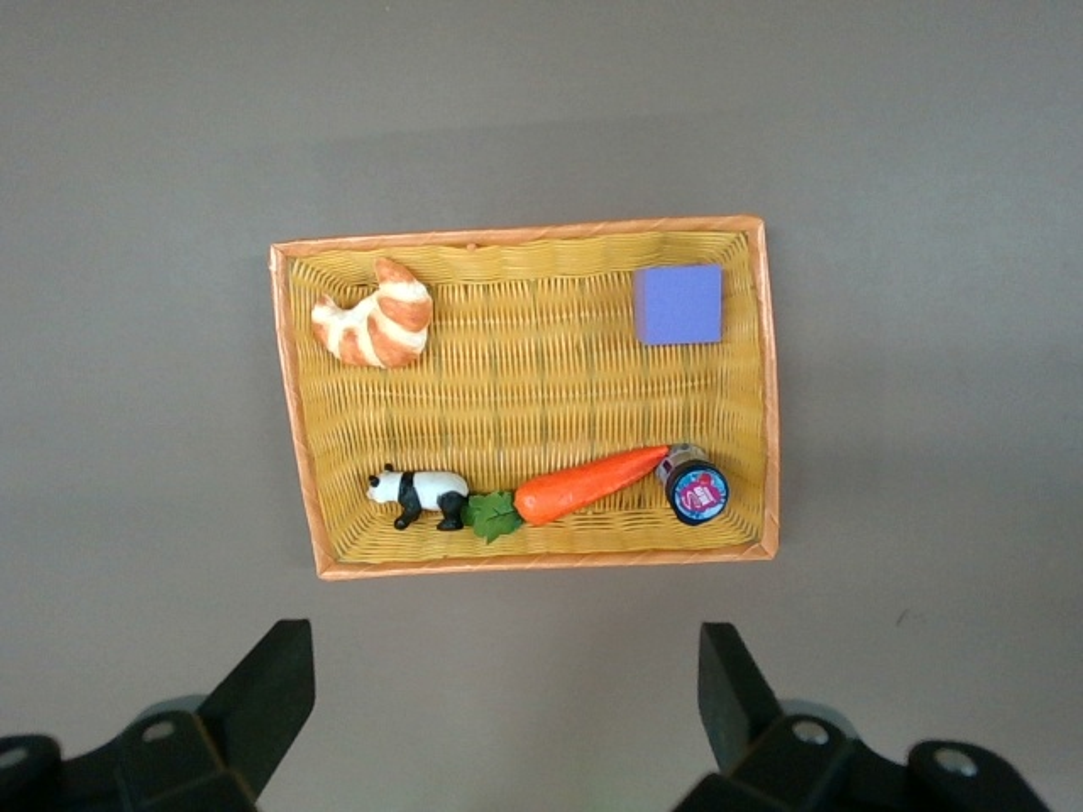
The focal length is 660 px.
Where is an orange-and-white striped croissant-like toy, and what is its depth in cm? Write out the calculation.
Position in the image: (381, 330)
Edges: (331, 351), (425, 290)
Apparent size = sqrt((425 - 331)^2 + (351 - 290)^2) = 112 px
Real size ≈ 9.5 cm
Depth = focal length * real size / apparent size = 660 * 9.5 / 112 = 56.0 cm
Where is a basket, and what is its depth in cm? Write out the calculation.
Position in the image: (532, 381)
Edges: (290, 411), (775, 385)
Apparent size = sqrt((775 - 290)^2 + (411 - 385)^2) = 486 px
Real size ≈ 39.6 cm
Depth = focal length * real size / apparent size = 660 * 39.6 / 486 = 53.8 cm
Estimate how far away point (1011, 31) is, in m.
0.547
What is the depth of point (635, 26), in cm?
55.1
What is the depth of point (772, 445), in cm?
53.2
